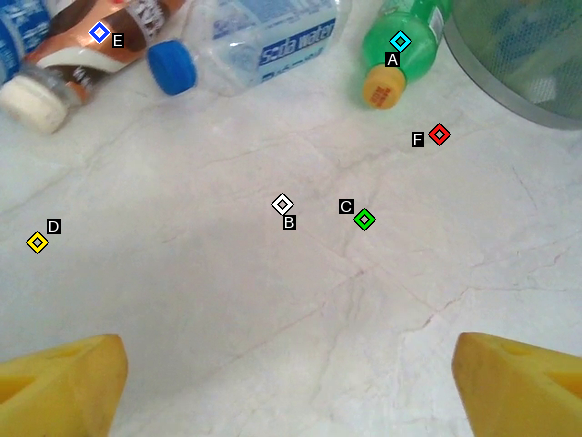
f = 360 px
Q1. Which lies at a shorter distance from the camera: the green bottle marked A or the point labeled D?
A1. The point labeled D is closer to the camera.

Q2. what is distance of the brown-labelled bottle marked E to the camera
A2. Depth: 21.7 cm.

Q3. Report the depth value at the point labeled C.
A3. About 25.7 cm from the camera.

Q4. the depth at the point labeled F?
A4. 31.3 cm or so.

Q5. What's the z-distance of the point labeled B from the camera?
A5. Estimated at 24.6 cm.

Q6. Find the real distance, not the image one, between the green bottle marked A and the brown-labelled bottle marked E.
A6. Just about 21.0 cm.

